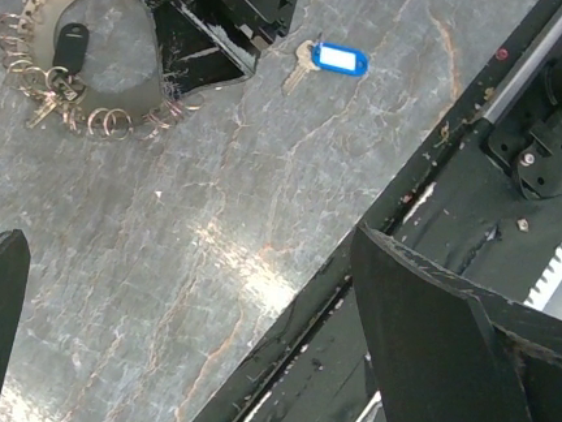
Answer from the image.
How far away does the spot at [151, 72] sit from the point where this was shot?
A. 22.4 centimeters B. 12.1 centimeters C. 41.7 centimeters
C
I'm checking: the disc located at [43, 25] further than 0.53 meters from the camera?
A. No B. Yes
A
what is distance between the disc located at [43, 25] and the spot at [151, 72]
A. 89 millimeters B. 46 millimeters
A
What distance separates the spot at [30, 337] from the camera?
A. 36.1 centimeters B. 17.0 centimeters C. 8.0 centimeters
A
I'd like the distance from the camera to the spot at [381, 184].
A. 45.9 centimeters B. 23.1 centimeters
A
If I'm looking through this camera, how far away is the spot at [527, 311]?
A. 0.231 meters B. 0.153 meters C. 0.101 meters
C
